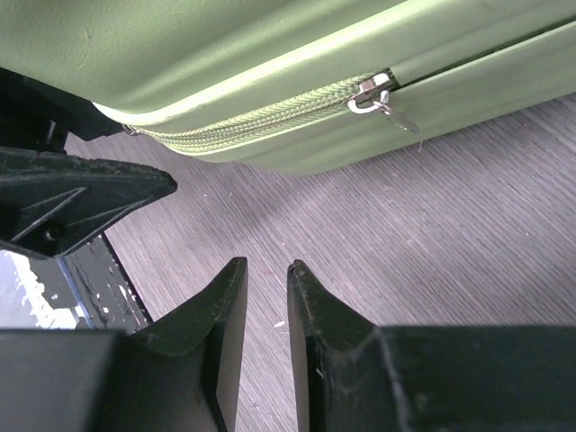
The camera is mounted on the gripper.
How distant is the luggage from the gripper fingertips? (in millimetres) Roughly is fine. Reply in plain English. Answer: About 71 mm from the luggage.
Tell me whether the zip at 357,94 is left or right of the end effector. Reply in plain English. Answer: My answer: right.
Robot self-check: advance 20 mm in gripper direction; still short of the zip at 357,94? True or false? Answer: False.
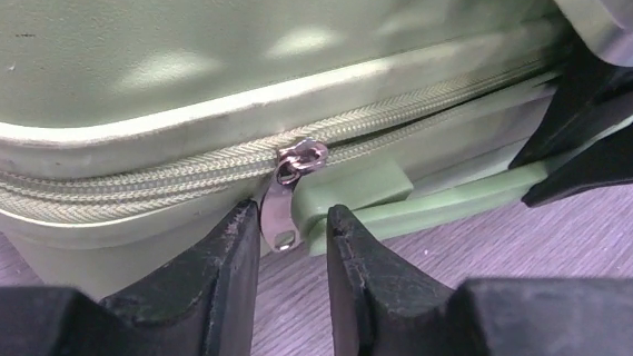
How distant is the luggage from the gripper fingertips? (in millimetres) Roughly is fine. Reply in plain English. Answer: About 81 mm from the luggage.
